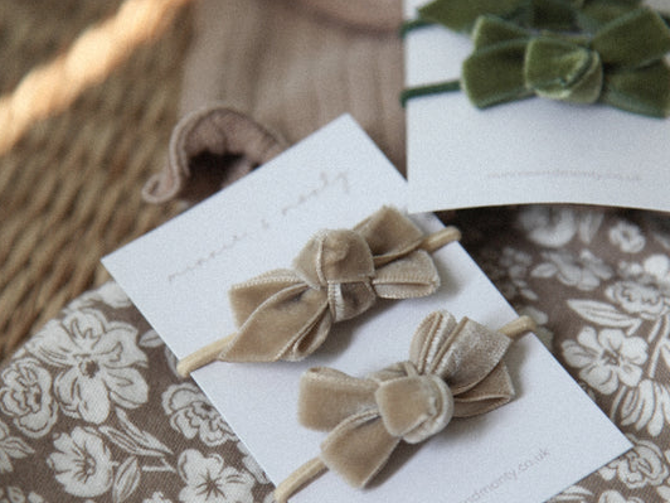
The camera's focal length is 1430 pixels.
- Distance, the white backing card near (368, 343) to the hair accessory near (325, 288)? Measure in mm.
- 20 mm
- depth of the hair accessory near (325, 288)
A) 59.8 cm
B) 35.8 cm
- B) 35.8 cm
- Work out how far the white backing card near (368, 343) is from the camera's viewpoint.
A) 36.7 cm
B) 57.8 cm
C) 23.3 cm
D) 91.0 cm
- A) 36.7 cm
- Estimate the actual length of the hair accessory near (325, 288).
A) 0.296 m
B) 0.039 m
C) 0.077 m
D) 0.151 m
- C) 0.077 m
